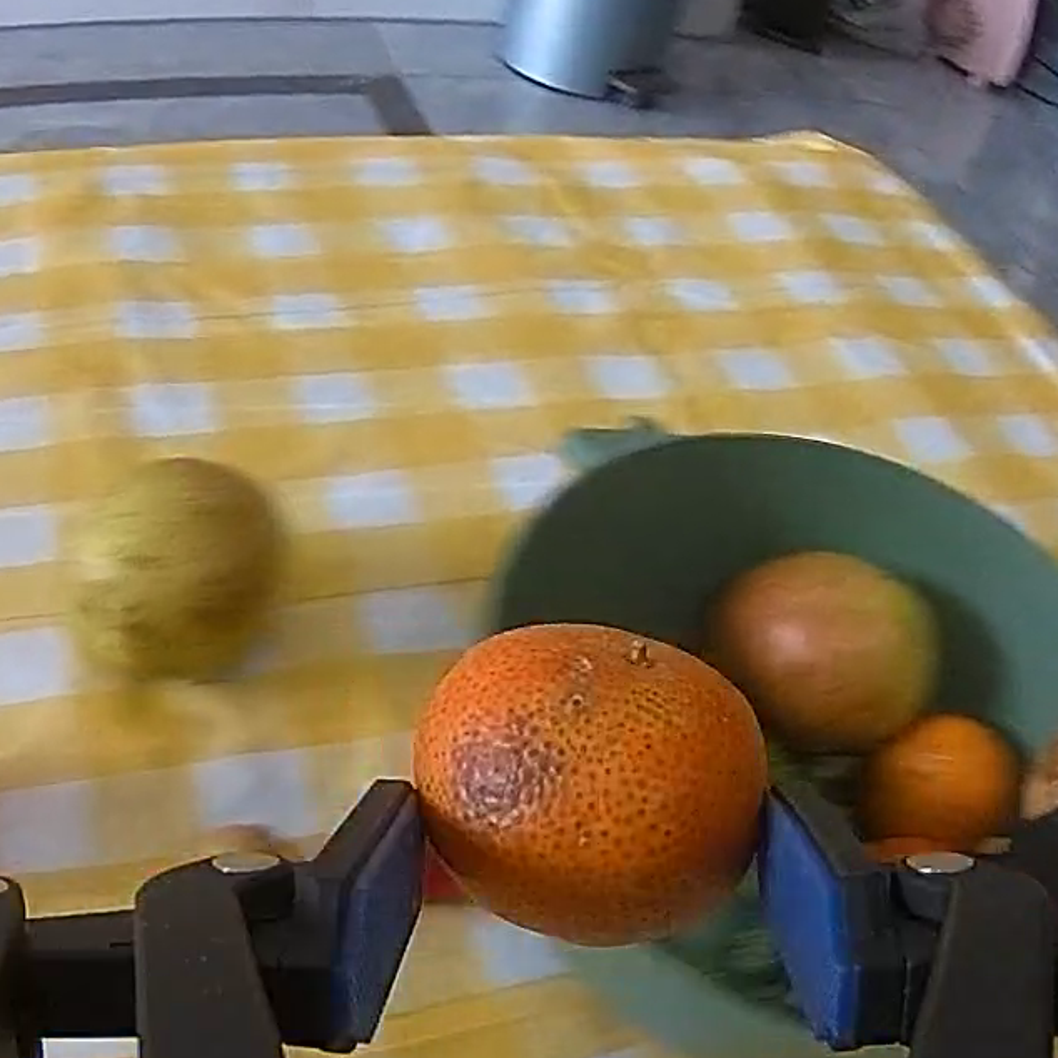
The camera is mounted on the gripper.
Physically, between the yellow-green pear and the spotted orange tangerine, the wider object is the yellow-green pear.
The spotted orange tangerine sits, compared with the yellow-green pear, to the right in the photo.
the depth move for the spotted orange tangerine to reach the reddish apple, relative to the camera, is farther
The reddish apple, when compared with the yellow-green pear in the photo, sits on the right.
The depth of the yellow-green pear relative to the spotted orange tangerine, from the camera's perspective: farther.
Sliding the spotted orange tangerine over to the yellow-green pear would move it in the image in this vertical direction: up.
